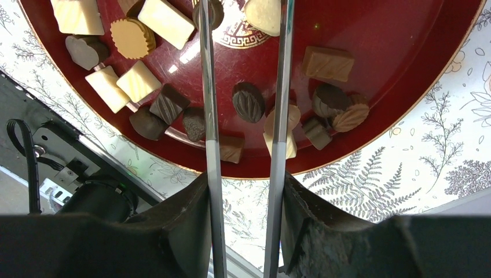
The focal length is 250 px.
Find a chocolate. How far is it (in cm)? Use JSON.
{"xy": [248, 99], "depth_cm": 20.6}
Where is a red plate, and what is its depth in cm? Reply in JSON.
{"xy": [401, 36], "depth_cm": 18.4}
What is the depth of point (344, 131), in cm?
21.4
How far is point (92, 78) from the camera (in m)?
0.201
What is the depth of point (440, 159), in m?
0.242
